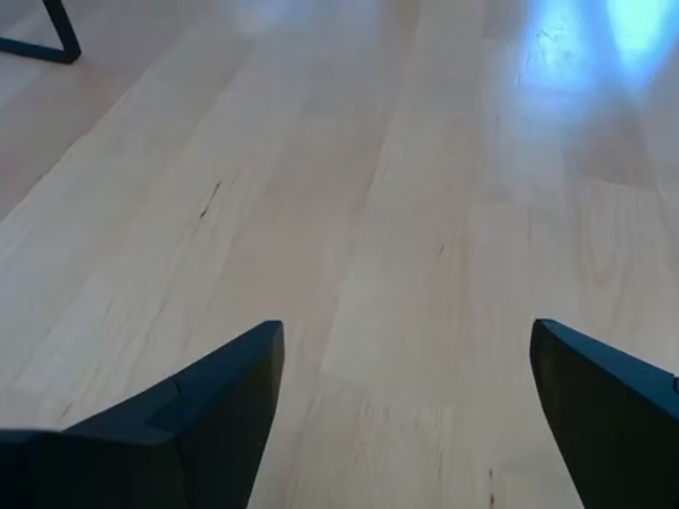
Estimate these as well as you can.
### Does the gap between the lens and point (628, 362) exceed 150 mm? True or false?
false

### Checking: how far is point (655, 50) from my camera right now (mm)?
319 mm

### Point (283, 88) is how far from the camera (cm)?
26.1 cm

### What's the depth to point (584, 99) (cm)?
27.4 cm

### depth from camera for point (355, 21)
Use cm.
31.4 cm

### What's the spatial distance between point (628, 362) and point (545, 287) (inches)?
4.4 in

